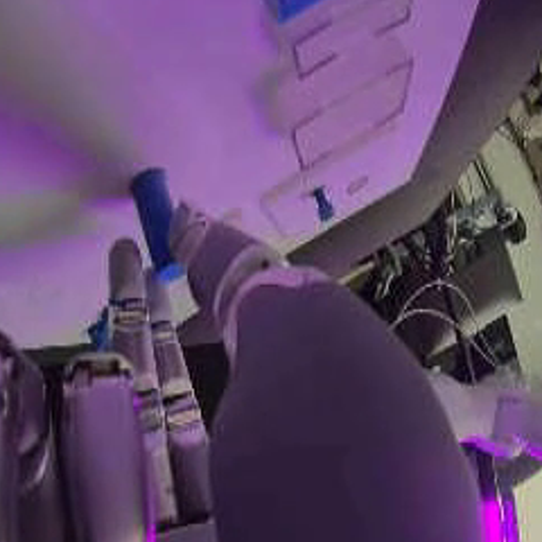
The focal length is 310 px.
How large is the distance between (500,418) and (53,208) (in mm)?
576

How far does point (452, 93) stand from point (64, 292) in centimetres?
32.5

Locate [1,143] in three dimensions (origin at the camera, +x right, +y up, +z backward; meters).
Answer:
(-0.094, 0.042, -0.081)

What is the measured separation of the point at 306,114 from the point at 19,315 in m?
0.212

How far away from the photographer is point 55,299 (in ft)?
0.600

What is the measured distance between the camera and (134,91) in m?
0.104

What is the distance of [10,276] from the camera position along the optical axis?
0.441ft

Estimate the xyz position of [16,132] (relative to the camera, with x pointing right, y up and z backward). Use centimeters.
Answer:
(-8.8, 4.5, -8.3)

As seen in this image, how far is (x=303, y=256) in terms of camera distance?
43.2 cm

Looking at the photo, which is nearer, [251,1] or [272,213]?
[251,1]

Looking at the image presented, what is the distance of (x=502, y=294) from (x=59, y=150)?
179.3 centimetres

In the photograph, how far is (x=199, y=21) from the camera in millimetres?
95

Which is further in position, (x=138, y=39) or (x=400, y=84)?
(x=400, y=84)

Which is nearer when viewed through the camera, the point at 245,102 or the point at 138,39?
the point at 138,39

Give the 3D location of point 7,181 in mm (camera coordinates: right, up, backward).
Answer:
(-104, 35, -94)

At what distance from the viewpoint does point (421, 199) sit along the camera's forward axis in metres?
0.494

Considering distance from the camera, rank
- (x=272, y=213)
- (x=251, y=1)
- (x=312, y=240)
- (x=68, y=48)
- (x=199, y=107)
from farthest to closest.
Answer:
(x=312, y=240) > (x=272, y=213) > (x=199, y=107) > (x=251, y=1) > (x=68, y=48)

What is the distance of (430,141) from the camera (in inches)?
11.45

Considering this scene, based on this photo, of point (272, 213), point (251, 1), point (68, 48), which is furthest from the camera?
point (272, 213)

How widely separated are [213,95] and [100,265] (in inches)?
4.77

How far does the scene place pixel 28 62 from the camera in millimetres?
69

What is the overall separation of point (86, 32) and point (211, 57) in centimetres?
4.8

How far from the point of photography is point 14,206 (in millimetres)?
105
